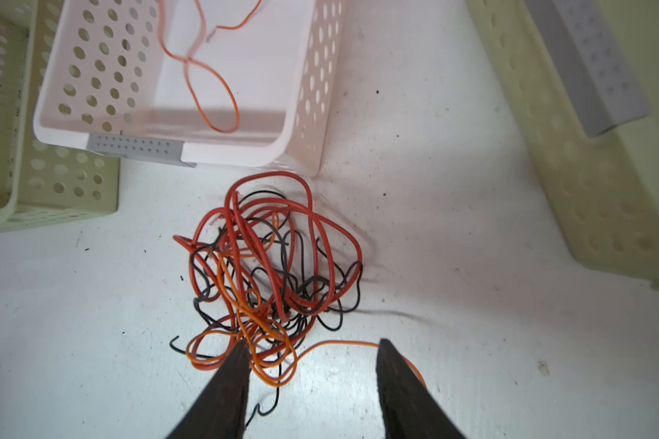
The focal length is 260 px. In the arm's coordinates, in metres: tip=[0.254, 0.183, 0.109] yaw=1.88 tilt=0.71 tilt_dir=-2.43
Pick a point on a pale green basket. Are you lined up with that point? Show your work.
Pale green basket: at (24, 183)
Spot straight below the gripper: (349, 305)
Offset right in the picture ≈ -0.229 m
Offset up in the picture ≈ 0.084 m
Picture right, in the arm's axes = (cos(yaw), sin(yaw)) = (cos(1.88), sin(1.88)) = (-0.304, 0.953)
Picture up, in the arm's axes = (-sin(yaw), cos(yaw)) = (-0.953, -0.304)
Move = offset right * picture right + offset up * picture up = -0.229 * (-0.304, 0.953) + 0.084 * (-0.953, -0.304) = (-0.010, -0.244) m
Goal = tip + move = (0.254, 0.183) + (-0.010, -0.244) = (0.244, -0.061) m
Length of the move = sqrt((-0.010)^2 + (-0.244)^2) = 0.244 m
Lined up (within 0.02 m)? 0.244 >= 0.02, so no
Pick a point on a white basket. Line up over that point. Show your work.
White basket: at (127, 111)
Spot straight below the gripper: (349, 305)
Offset right in the picture ≈ -0.203 m
Offset up in the picture ≈ 0.161 m
Picture right, in the arm's axes = (cos(yaw), sin(yaw)) = (cos(1.88), sin(1.88)) = (-0.304, 0.953)
Picture up, in the arm's axes = (-sin(yaw), cos(yaw)) = (-0.953, -0.304)
Move = offset right * picture right + offset up * picture up = -0.203 * (-0.304, 0.953) + 0.161 * (-0.953, -0.304) = (-0.092, -0.242) m
Goal = tip + move = (0.254, 0.183) + (-0.092, -0.242) = (0.162, -0.059) m
Length of the move = sqrt((-0.092)^2 + (-0.242)^2) = 0.259 m
Lined up before the move (within 0.02 m)? 0.259 >= 0.02, so no
